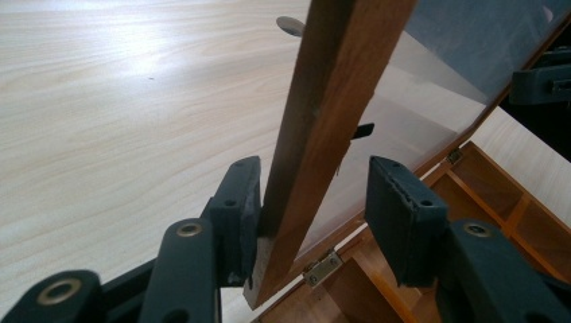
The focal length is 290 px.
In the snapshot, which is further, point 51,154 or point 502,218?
point 502,218

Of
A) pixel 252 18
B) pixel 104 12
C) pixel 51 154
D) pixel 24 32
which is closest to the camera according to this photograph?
pixel 51 154

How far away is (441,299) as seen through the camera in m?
0.071

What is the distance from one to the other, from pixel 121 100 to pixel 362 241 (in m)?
0.218

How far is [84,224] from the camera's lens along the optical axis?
6.98 inches

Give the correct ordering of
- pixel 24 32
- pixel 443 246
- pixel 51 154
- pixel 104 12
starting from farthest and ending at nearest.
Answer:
1. pixel 104 12
2. pixel 24 32
3. pixel 51 154
4. pixel 443 246

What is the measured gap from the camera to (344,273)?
178mm

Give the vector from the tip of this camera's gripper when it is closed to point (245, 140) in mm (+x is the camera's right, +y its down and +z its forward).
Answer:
(-45, -26, 145)

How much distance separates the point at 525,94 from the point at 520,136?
293 millimetres

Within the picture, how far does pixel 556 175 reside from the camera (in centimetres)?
39.8

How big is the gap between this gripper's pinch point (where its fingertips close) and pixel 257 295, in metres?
0.051

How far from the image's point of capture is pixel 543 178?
0.383 metres

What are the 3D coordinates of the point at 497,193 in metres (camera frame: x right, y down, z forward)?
(0.198, 0.029, 0.271)

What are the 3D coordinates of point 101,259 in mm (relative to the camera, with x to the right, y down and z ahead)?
(-108, 57, 169)

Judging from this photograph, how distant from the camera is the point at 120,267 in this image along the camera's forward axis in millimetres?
170

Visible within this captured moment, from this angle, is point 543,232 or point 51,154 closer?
point 51,154

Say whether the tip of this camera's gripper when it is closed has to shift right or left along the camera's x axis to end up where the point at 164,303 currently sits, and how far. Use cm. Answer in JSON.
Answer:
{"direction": "left", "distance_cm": 3.0}

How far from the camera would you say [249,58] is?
33.3 cm

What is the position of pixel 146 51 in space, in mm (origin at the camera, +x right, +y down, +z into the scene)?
(-137, -108, 284)

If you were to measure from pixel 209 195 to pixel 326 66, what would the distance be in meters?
0.179

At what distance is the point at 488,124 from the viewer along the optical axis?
42.4 centimetres

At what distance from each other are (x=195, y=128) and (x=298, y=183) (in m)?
0.196

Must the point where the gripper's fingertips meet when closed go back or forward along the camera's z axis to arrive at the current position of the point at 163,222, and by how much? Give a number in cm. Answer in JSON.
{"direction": "forward", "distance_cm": 8.0}

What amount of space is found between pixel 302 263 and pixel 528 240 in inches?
9.36

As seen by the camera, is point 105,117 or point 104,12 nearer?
point 105,117

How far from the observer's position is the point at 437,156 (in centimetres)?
23.6

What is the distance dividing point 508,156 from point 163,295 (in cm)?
46.6
